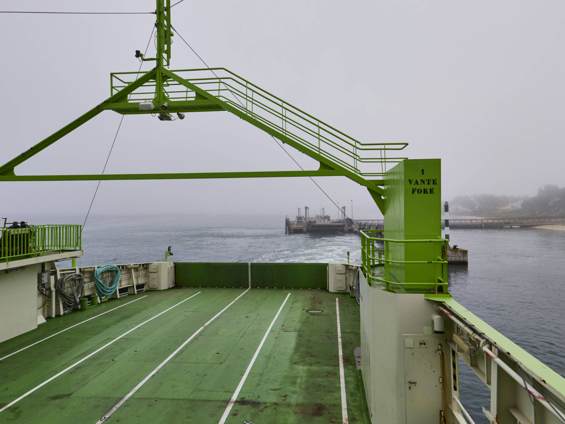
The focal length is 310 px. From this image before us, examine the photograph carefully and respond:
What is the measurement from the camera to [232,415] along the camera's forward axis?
6199 mm

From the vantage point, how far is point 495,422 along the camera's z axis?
143 inches

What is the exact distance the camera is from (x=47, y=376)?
25.7ft

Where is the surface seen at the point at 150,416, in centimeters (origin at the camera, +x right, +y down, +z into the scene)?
(-260, 403, 616)

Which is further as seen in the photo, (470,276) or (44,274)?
(470,276)

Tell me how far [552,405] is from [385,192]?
5301 millimetres

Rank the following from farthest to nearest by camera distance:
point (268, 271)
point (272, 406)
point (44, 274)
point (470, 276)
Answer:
point (470, 276) > point (268, 271) > point (44, 274) > point (272, 406)

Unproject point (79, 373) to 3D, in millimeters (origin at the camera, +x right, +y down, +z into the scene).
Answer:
(-5171, 4106, 7977)

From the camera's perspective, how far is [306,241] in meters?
77.4

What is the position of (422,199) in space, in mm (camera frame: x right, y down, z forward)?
(2545, -227, 5680)

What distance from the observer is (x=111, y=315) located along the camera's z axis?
12.7 m

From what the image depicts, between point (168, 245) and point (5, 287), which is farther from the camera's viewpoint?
point (168, 245)

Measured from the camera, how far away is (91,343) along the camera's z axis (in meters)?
9.90

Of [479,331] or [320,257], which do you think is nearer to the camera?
[479,331]

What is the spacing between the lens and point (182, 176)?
983 cm

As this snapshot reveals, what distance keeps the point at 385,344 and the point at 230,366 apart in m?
4.48

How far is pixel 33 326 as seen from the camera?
11141mm

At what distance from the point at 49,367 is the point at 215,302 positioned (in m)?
6.82

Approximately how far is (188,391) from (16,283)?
25.3 feet

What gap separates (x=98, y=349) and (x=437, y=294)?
31.1ft

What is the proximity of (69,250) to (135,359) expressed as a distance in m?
5.82

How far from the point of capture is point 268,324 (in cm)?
1143

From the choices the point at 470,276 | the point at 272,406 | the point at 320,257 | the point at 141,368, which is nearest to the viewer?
the point at 272,406
